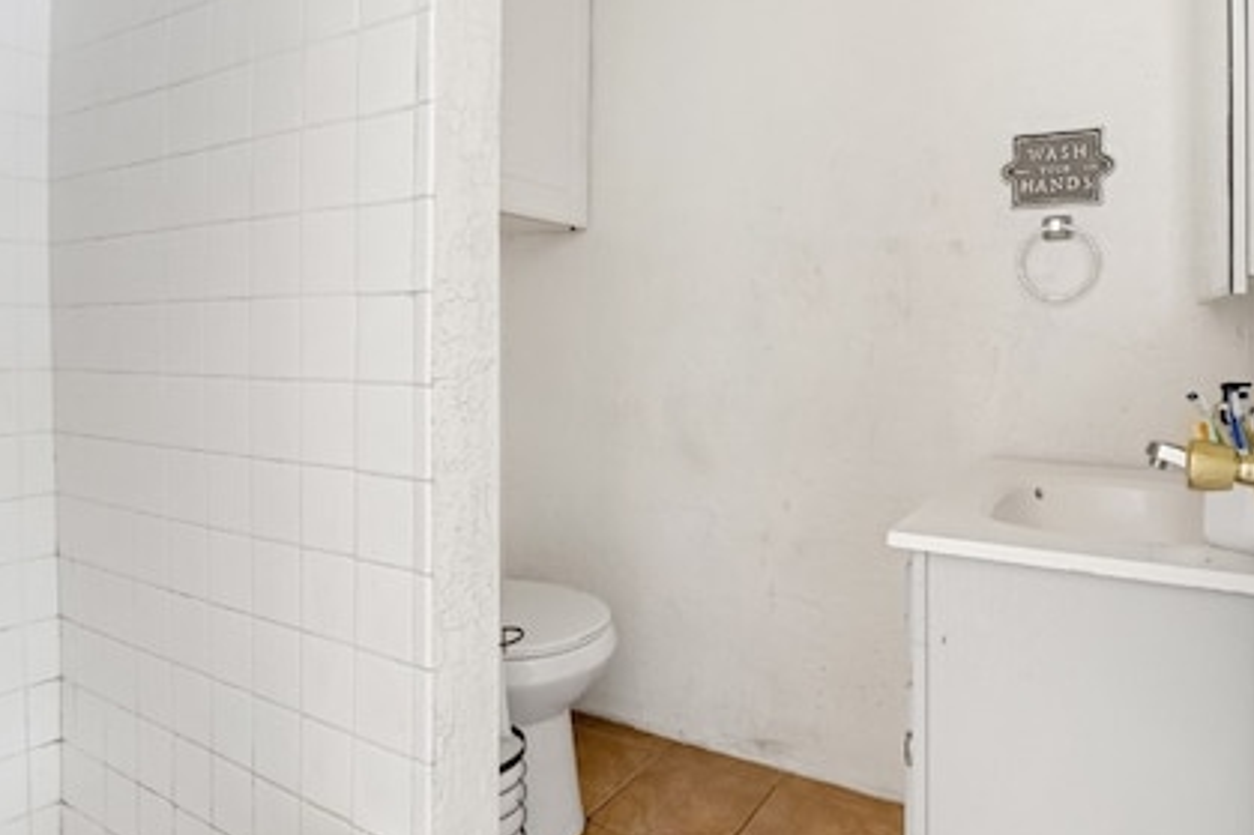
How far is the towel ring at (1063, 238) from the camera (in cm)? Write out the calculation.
Endpoints: (1059, 213), (1059, 306)
Actual size: about 20.1 cm
Size in the image = 306 - 213 = 93 px
Focal length: about 750 px
Distance = focal length * actual size / size in the image = 750 * 20.1 / 93 = 162.1 cm
